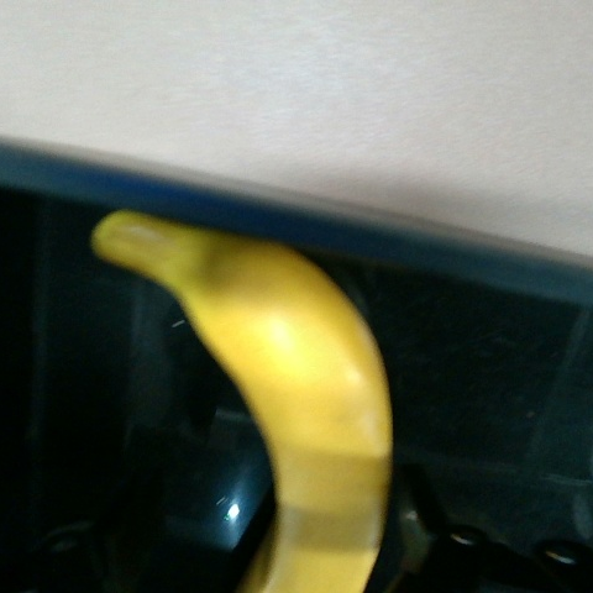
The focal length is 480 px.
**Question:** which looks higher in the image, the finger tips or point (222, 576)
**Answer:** the finger tips

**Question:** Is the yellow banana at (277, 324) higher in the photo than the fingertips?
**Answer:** yes

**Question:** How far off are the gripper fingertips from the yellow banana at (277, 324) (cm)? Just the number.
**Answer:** 6.9

